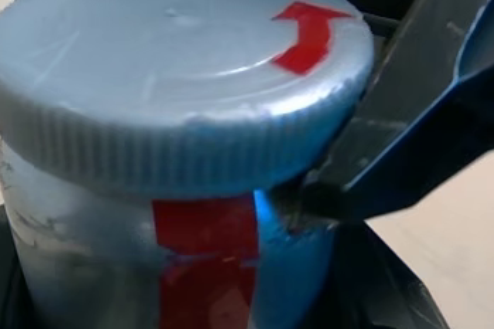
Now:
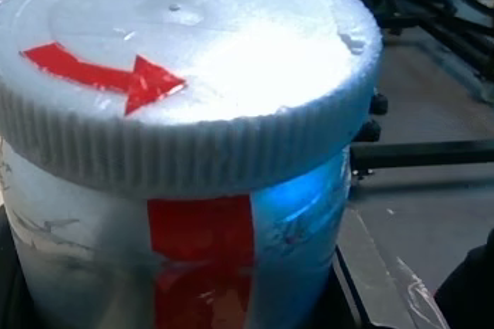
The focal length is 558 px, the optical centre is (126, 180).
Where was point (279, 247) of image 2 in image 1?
on the gripper
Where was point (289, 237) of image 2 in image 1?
on the gripper
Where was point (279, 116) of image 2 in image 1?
moved
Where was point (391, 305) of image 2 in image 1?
on the gripper
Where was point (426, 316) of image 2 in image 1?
on the gripper
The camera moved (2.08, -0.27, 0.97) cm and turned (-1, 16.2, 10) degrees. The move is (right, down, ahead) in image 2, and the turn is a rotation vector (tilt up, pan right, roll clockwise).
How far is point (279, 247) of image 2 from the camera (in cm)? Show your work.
In image 1: it moves with the camera, so can't triangulate
Depth ≈ 8.4 cm
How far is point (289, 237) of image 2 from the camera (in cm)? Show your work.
In image 1: it moves with the camera, so can't triangulate
Depth ≈ 8.4 cm
